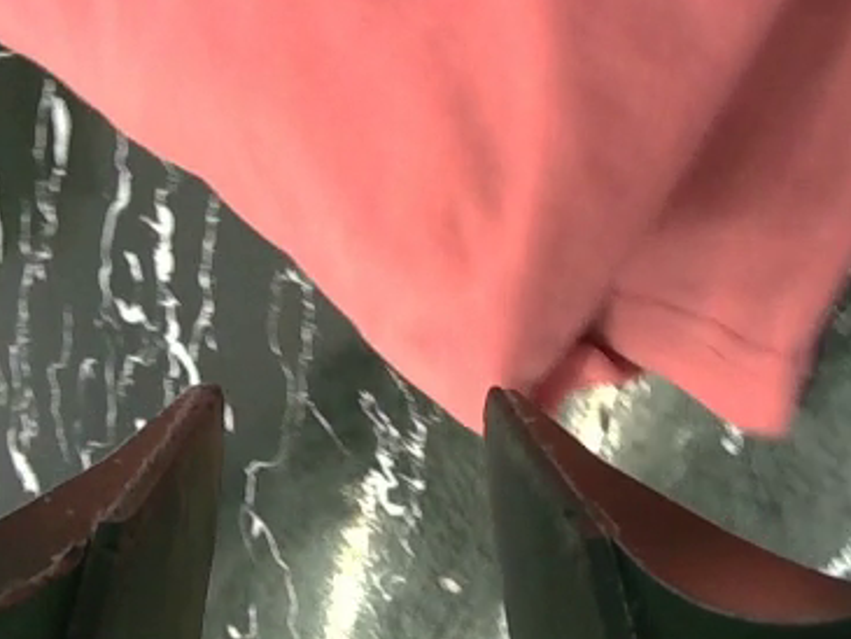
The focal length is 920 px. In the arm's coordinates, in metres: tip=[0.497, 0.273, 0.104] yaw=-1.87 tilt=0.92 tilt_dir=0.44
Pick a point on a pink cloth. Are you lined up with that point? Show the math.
Pink cloth: at (551, 22)
Where the gripper would land if it went straight down: (474, 354)
Gap right in the picture ≈ 0.012 m
Gap up in the picture ≈ 0.061 m
Picture right, in the arm's axes = (cos(yaw), sin(yaw)) = (cos(-1.87), sin(-1.87)) = (-0.295, -0.956)
Picture up, in the arm's axes = (-sin(yaw), cos(yaw)) = (0.956, -0.295)
Move = gap right × picture right + gap up × picture up = 0.012 × (-0.295, -0.956) + 0.061 × (0.956, -0.295) = (0.055, -0.029) m
Goal = tip + move = (0.497, 0.273) + (0.055, -0.029) = (0.552, 0.244) m
Length of the move = √(0.055² + (-0.029)²) = 0.062 m
Lined up (within 0.02 m)? 0.062 ≥ 0.02, so no
